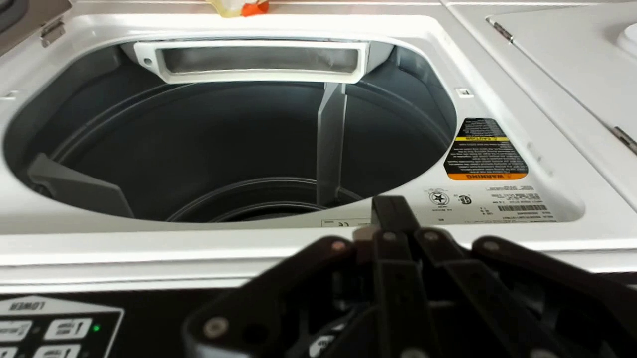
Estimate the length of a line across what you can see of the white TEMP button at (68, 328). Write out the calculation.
Physical size ≈ 2.3 cm
Edges: (47, 330), (88, 328)
Size in the image = √((88 − 47)² + (330 − 328)²) = 41 px
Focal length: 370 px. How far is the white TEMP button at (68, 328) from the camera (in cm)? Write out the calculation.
Depth = focal length × physical size / size in the image = 370 × 2.3 / 41 = 20.8 cm
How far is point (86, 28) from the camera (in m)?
0.61
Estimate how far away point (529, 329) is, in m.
0.07
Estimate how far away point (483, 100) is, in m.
0.45
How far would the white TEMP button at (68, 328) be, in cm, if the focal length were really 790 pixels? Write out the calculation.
Depth = focal length × physical size / size in the image = 790 × 2.3 / 41 = 44.3 cm
